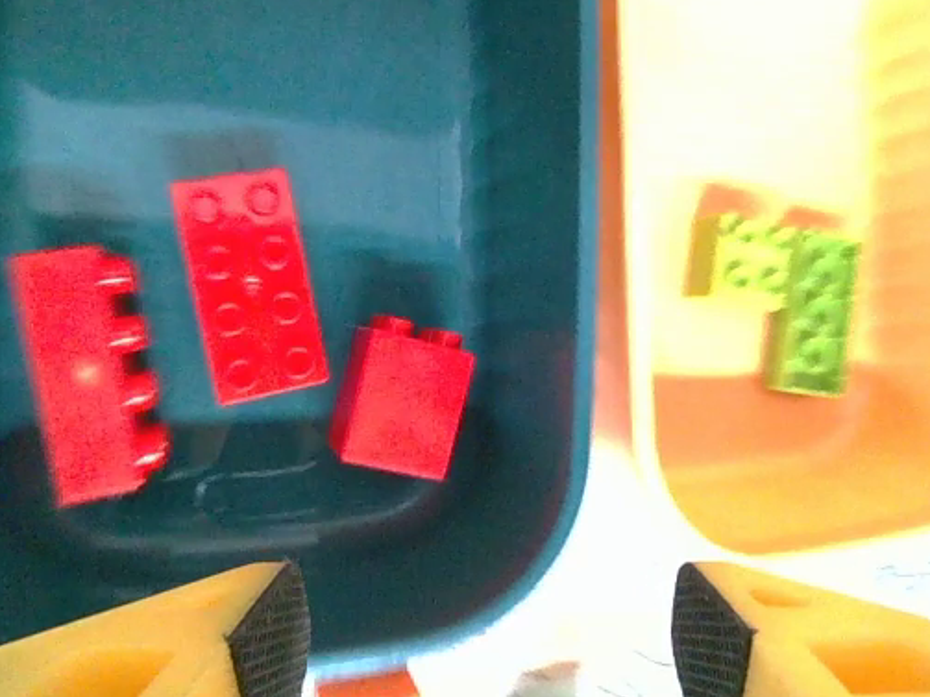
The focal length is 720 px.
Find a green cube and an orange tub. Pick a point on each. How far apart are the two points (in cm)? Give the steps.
Green cube: at (808, 330), depth ~ 28.0 cm
Orange tub: at (832, 48), depth ~ 29.3 cm
Offset in the image plane ~ 11.7 cm
Depth offset = 29.3 - 28.0 = 1.3 cm
Distance = sqrt(offset in the image plane**2 + depth offset**2) = sqrt(11.7**2 + 1.3**2) = 11.8 cm
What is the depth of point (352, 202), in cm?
23.1
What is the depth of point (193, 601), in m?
0.079
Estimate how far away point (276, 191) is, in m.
0.202
